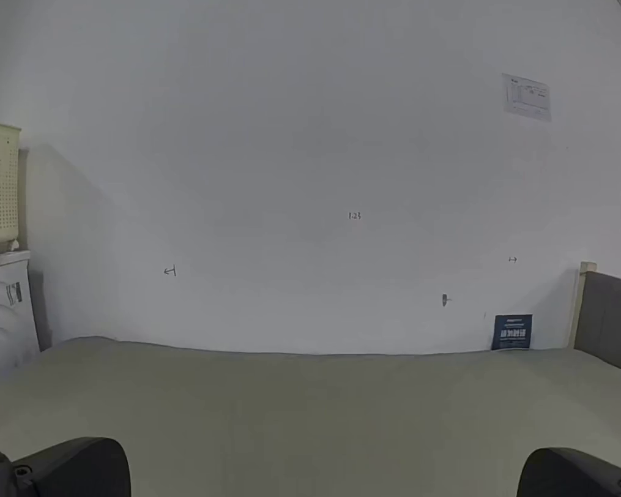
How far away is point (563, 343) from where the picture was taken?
3.824 feet

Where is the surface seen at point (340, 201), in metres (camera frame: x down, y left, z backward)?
(-0.156, -0.098, -1.141)

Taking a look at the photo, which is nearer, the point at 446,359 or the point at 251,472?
the point at 251,472

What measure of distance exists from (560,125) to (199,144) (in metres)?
1.370

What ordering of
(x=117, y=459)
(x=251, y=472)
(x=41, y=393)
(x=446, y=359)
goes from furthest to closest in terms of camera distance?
(x=446, y=359)
(x=41, y=393)
(x=251, y=472)
(x=117, y=459)

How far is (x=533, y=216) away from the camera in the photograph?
113.3 cm

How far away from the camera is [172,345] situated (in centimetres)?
118.3

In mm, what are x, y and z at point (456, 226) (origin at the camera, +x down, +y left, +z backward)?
(-85, -506, -1142)

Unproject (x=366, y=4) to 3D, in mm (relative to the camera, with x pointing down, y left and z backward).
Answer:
(-906, -190, -1077)

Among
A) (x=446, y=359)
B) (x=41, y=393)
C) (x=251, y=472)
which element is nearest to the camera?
(x=251, y=472)

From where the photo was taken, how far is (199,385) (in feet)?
2.835

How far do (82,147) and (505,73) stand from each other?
162.8 centimetres

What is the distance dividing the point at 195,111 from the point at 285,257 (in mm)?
605

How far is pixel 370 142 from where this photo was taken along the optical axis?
3.687 ft

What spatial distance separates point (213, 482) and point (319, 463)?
19.9 cm

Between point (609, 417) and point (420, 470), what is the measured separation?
540 mm

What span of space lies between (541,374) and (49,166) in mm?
1949

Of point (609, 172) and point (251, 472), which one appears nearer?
point (251, 472)

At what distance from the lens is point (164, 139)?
1.132m

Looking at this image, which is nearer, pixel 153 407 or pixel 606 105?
pixel 153 407

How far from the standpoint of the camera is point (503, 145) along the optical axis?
3.658 ft

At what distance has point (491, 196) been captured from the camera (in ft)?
3.712

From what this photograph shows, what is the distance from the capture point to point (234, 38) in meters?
1.097
